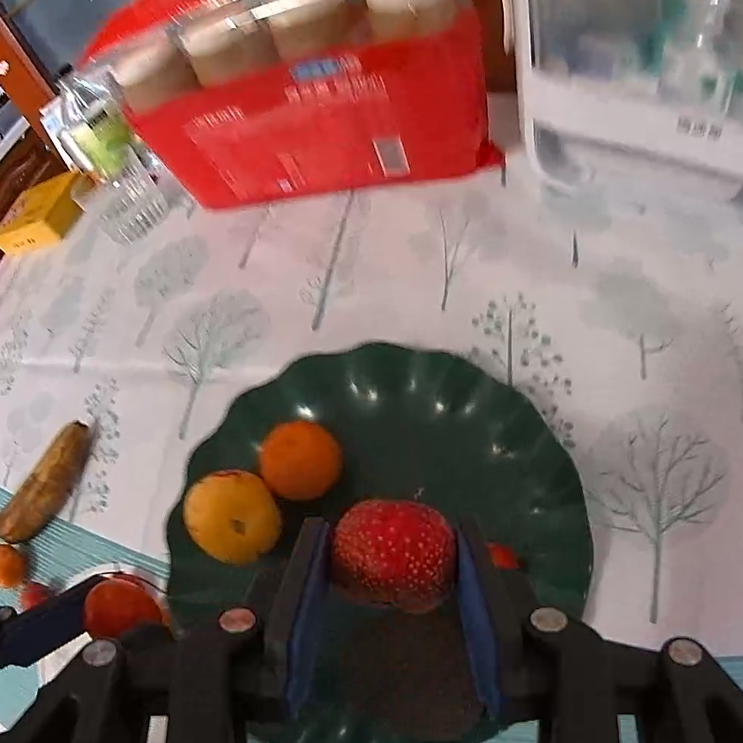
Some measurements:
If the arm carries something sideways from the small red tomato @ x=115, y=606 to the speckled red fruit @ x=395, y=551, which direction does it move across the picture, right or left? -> Right
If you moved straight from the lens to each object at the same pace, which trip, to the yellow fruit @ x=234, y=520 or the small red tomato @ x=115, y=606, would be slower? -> The yellow fruit
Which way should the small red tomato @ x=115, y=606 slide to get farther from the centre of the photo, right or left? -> Left
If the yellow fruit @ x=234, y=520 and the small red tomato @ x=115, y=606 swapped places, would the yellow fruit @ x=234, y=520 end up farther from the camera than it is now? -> No
